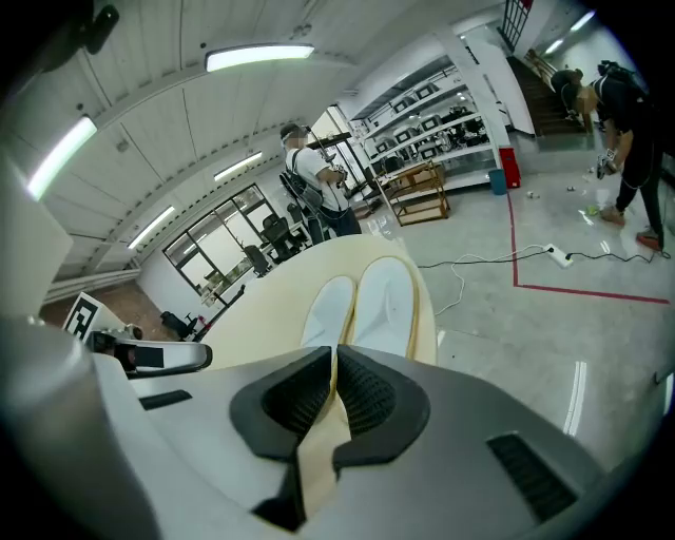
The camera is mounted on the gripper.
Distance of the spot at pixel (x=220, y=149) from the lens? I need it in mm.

2372 mm

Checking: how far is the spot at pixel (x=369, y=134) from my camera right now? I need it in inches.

89.3 in

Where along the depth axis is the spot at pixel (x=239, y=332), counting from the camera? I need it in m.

0.481 m

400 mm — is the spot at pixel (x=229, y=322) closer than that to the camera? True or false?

False

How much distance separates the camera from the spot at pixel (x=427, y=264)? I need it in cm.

132.6 cm

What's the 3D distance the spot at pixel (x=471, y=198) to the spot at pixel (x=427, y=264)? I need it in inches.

55.8 in

